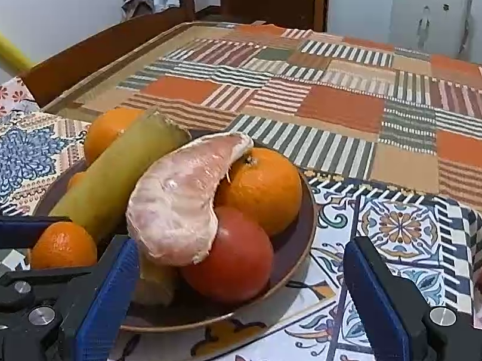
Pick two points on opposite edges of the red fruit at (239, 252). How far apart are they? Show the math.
True span ≈ 4.4 cm
Edge pixels: (211, 299), (257, 224)
Span in pixels = √((257 - 211)² + (299 - 224)²) = 88 px
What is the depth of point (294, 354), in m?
0.175
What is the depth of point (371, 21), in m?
1.914
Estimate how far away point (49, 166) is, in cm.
32.8
